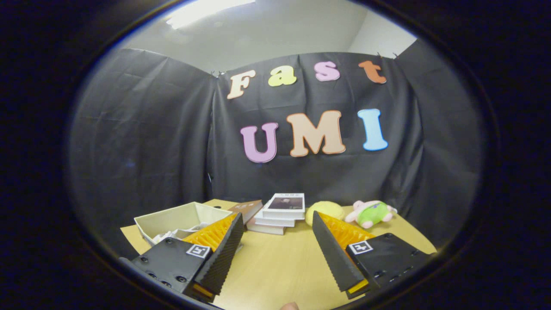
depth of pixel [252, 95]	1162 mm.
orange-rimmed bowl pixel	Not in the image.
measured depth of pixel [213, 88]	1287 mm.
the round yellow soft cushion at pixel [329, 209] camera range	535 mm.
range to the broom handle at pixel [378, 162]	Not visible.
